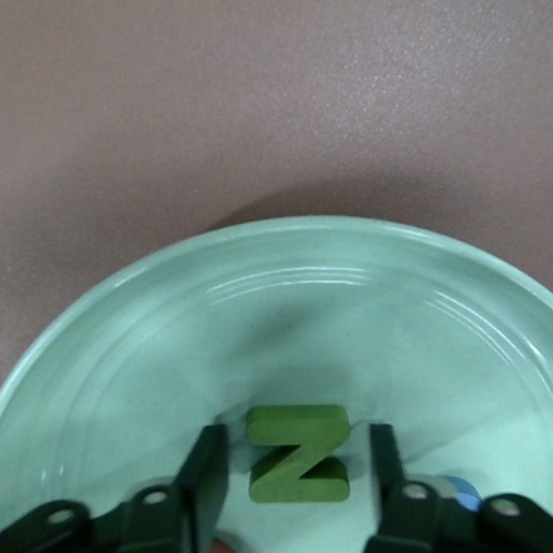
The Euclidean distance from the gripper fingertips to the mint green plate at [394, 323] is 2.1 inches.
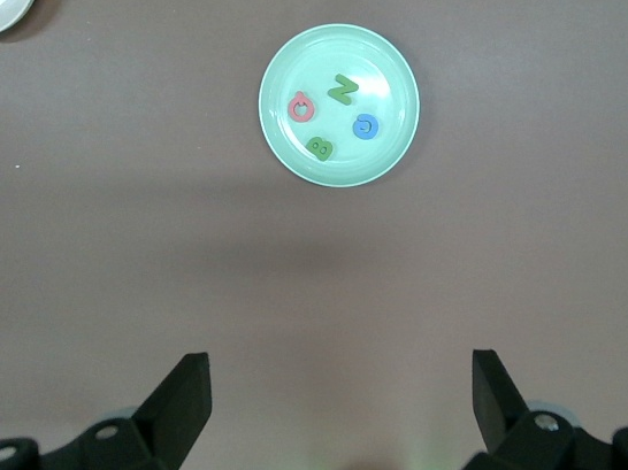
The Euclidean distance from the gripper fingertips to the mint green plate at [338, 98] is 17.5 inches.
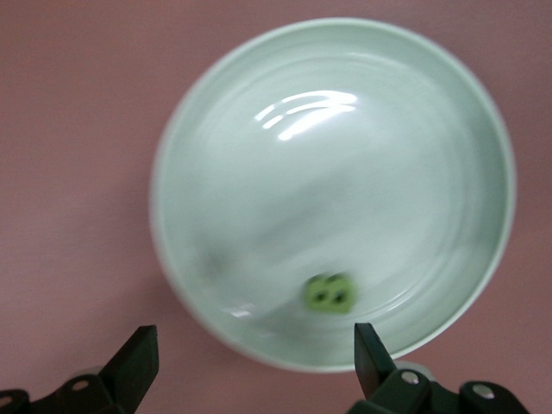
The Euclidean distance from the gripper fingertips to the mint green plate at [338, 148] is 4.4 inches.
